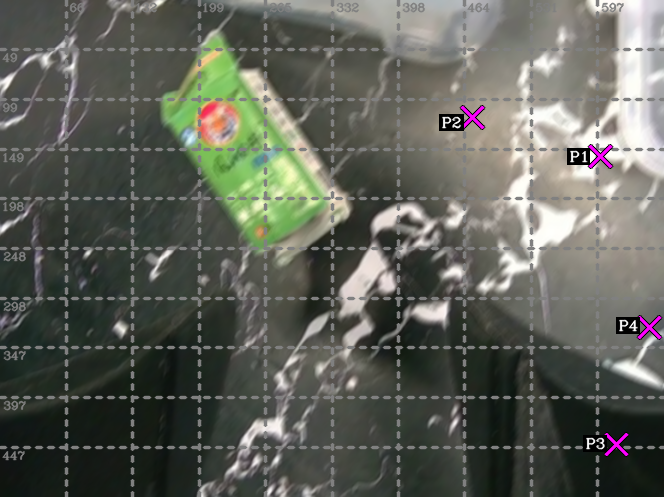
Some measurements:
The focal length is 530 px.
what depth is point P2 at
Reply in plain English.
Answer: The scene depth at point P2 is 7.4 in.
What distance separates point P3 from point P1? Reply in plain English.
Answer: Point P3 and point P1 sit about 6.0 in from each other.
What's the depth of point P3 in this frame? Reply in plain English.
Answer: Seen from the camera, point P3 lies at a depth of 2.1 in.
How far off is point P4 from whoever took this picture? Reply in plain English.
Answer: Relative to the camera, point P4 sits at a depth of 7.3 in.
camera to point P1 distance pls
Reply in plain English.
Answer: The image puts point P1 at a depth of 7.1 in.
